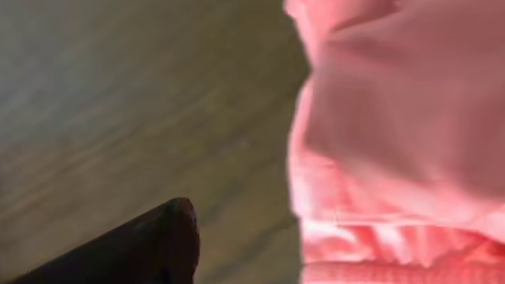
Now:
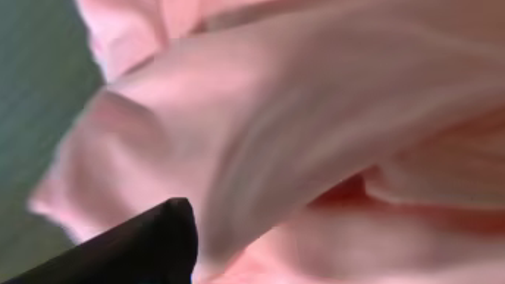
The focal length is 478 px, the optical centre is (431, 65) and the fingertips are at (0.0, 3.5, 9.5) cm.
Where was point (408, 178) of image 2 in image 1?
out of view
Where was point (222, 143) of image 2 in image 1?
[501, 91]
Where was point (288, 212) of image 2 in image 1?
out of view
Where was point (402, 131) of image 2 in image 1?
out of view
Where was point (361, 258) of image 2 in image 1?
out of view
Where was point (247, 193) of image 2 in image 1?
out of view
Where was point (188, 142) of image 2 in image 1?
[461, 89]
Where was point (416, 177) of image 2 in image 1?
out of view
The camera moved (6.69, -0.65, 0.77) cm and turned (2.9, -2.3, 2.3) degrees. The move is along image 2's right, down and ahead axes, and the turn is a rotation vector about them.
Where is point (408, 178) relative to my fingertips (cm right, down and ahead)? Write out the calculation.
In image 1: out of view, so can't triangulate
Depth ≈ 9.5 cm
Right of the camera = (x - centre x) × depth / focal length = (408 - 431) × 9.5 / 478 = -0.5 cm
Down from the camera = (y - centre y) × depth / focal length = (178 - 65) × 9.5 / 478 = 2.2 cm
Offset = (right, down, depth) - fingertips = (-0.5, 2.2, 9.5) - (0.0, 3.5, 9.5) = (-0.5, -1.3, 0.0) cm
Would the fingertips close on that exact spot? maybe
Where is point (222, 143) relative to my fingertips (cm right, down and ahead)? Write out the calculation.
In image 1: (501, 91)
Lens distortion: small
With the camera's turn undone = (501, 91) rotated by (-2.9, 2.3, -2.3) degrees = (523, 112)
Shift in x = 523 - 222 = 301 px
Pixels from centre = 523 - 431 = 92 px
Depth = (focal length × move right - pixels from centre × move ahead) / shift = (478 × 6.69 - 92 × 0.77) / 301 = (3197.82 - 70.84) / 301 = 3126.98 / 301 = 10.4 cm
Right of the camera = (x - centre x) × depth / focal length = (222 - 431) × 10.4 / 478 = -4.5 cm
Down from the camera = (y - centre y) × depth / focal length = (143 - 65) × 10.4 / 478 = 1.7 cm
Offset = (right, down, depth) - fingertips = (-4.5, 1.7, 10.4) - (0.0, 3.5, 9.5) = (-4.5, -1.8, 0.9) cm
Would the fingertips close on that exact spot? no
